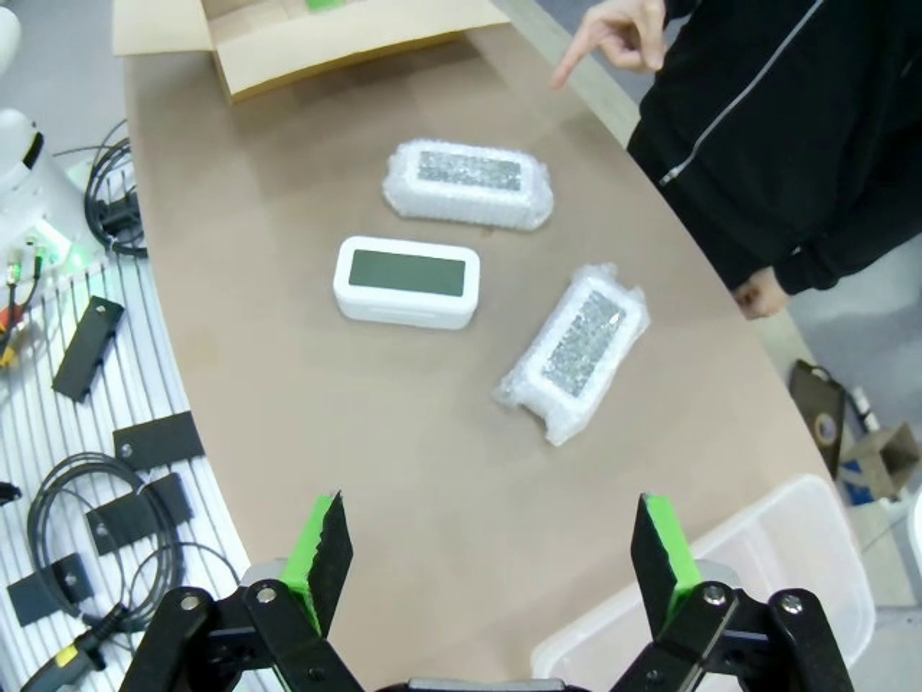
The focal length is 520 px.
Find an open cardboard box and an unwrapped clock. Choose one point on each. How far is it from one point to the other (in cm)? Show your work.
Open cardboard box: at (317, 38), depth ≈ 50.5 cm
Unwrapped clock: at (408, 283), depth ≈ 48.2 cm
Difference across the image ≈ 31.7 cm
Depth difference = 50.5 - 48.2 = 2.3 cm
Distance = √(difference across the image² + depth difference²) = √(31.7² + 2.3²) = 31.8 cm
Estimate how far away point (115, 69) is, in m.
1.69
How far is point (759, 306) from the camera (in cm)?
71.8
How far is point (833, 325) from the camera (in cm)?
169.9
